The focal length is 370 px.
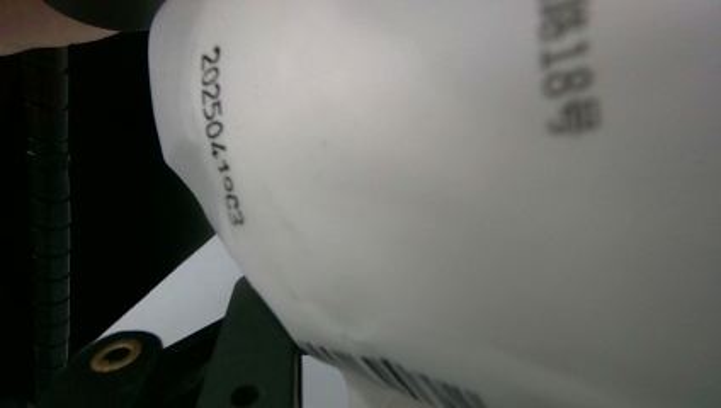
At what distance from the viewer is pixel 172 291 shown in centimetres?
33.2

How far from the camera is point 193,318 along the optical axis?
0.285 metres

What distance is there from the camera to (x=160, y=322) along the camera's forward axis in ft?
0.996

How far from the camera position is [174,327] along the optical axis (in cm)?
28.9

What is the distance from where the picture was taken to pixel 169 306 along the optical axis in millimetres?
315

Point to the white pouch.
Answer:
(475,211)
